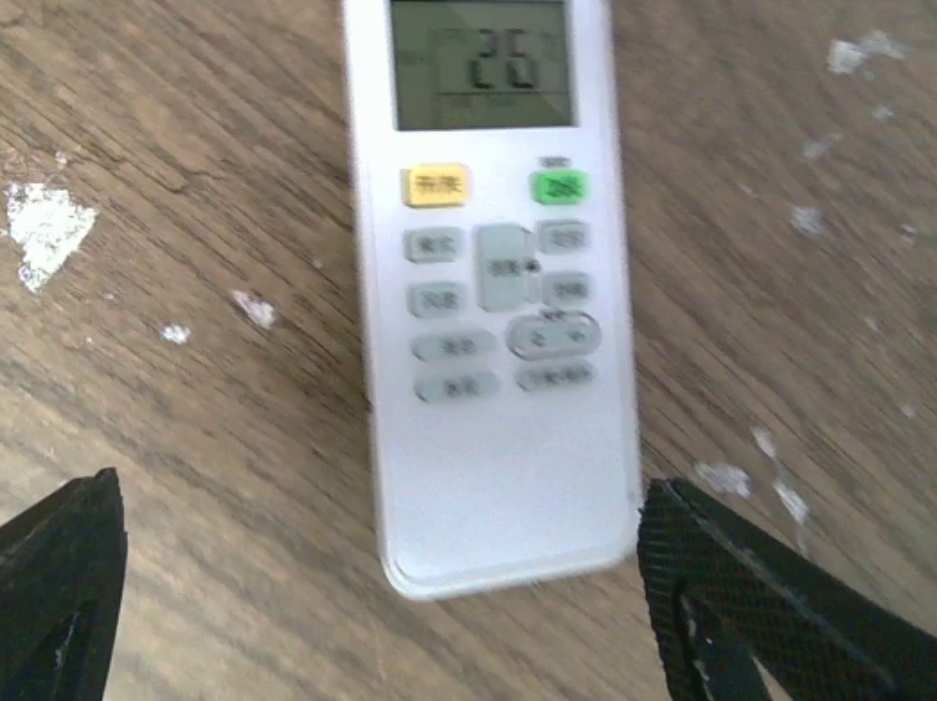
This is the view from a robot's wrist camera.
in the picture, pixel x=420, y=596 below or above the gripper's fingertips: Below
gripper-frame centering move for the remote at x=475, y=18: Right by 15 mm, up by 58 mm
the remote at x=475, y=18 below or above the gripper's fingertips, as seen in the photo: Above
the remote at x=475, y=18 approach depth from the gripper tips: 75 mm
